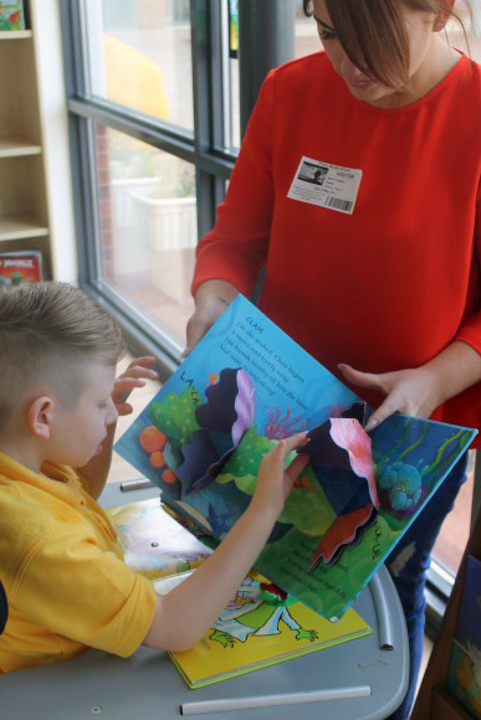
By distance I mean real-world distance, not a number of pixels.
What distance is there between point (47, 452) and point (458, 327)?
2.06 ft

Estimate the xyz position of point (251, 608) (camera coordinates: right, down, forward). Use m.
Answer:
(0.02, 0.34, 1.23)

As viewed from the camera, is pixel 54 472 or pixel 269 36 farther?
pixel 269 36

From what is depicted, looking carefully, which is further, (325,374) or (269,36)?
(269,36)

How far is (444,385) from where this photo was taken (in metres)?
1.28

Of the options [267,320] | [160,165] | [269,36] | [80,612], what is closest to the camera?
[80,612]

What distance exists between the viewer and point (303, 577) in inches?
46.0

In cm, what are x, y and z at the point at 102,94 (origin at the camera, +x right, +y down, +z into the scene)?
(-65, -124, 420)

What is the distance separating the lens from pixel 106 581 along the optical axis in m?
1.07

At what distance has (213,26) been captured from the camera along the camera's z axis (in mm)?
2899

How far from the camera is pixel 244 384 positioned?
126 cm

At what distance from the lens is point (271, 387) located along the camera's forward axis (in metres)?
1.25

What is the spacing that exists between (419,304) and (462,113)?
0.28 meters

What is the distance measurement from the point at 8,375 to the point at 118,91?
10.3ft

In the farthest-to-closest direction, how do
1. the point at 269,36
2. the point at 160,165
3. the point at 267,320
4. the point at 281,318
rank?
the point at 160,165 → the point at 269,36 → the point at 281,318 → the point at 267,320

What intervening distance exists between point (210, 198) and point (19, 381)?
2.05 meters

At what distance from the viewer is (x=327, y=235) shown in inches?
53.8

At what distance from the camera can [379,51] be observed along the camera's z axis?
115 centimetres

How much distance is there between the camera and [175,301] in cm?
399

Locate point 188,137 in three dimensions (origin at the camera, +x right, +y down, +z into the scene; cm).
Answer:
(-19, -81, 323)

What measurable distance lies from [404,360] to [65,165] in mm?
3346

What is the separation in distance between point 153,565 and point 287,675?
0.32 metres

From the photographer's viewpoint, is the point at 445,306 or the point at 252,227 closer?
the point at 445,306
